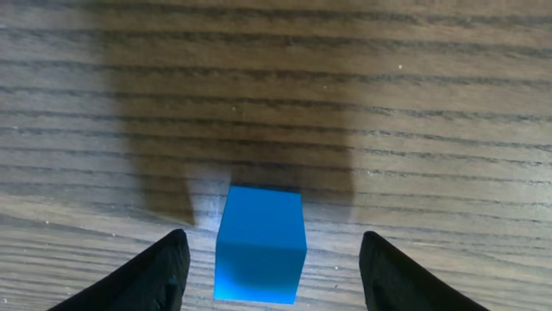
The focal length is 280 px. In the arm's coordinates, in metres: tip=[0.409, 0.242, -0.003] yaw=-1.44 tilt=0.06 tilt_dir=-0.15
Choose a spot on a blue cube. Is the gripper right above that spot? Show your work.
Blue cube: at (260, 246)
Spot straight below the gripper: (275, 245)
Gap right in the image ≈ -0.004 m
Gap up in the image ≈ 0.014 m
Image right, in the arm's axes = (cos(yaw), sin(yaw)) = (cos(-1.44), sin(-1.44)) = (0.130, -0.991)
Image up, in the arm's axes = (-sin(yaw), cos(yaw)) = (0.991, 0.130)
Move = gap right × image right + gap up × image up = -0.004 × (0.130, -0.991) + 0.014 × (0.991, 0.130) = (0.013, 0.006) m
Goal = tip + move = (0.409, 0.242) + (0.013, 0.006) = (0.422, 0.248) m
Distance to move = √(0.013² + 0.006²) = 0.014 m
Lined up (within 0.02 m)? 0.014 < 0.02, so yes
